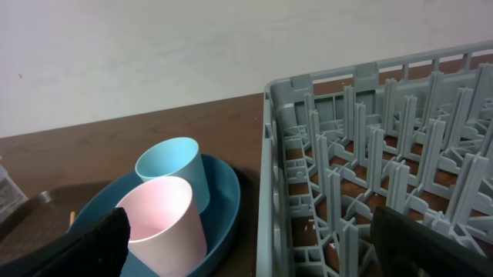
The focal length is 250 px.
I need to know which of the pink cup @ 166,242 and the plate @ 219,215 is closer to the gripper fingertips.
Options: the pink cup | the plate
=> the pink cup
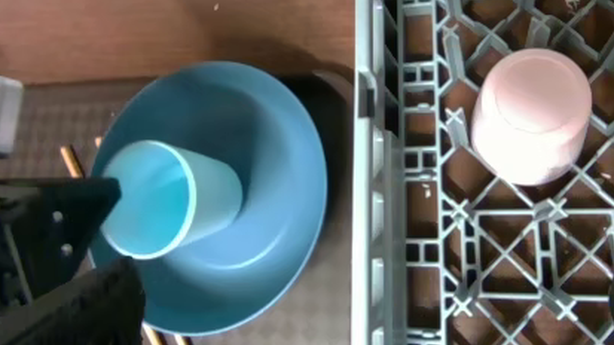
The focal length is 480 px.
I need to know which of the chopstick @ 67,152 and the pinkish-white cup @ 534,104 is closer to the gripper fingertips.
Options: the chopstick | the pinkish-white cup
=> the pinkish-white cup
